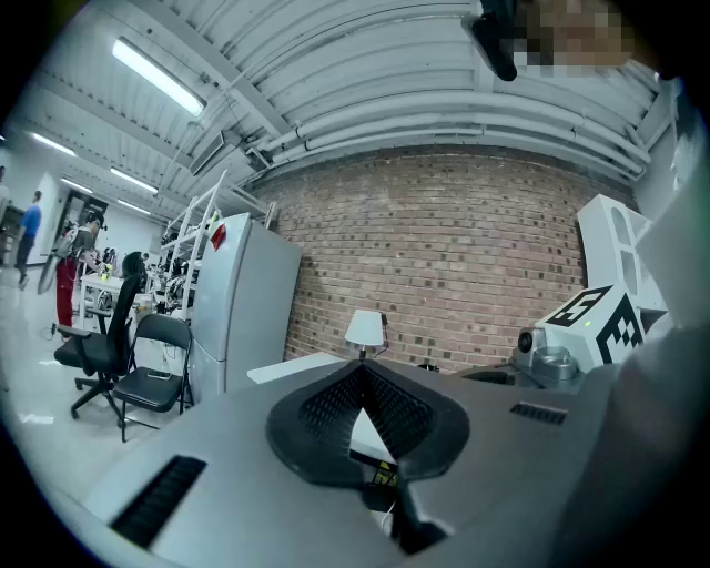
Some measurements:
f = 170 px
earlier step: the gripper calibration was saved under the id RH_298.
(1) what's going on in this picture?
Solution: it's a fisheye view from a gripper in a workshop-like room, with a brick wall ahead, a fridge and chairs to the left, a small lamp in the middle and a few people in the background.
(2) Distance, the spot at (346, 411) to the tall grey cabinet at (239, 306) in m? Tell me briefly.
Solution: 1.008m or so.
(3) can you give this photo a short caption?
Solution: a gripper's wide view of a busy lab with a brick wall.
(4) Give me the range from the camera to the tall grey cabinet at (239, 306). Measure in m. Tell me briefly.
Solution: 0.844m or so.
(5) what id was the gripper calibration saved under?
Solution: it was saved under RH_298.
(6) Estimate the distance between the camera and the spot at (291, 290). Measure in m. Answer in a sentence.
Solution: The depth is 1.243m.
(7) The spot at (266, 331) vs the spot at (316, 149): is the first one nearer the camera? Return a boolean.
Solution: True
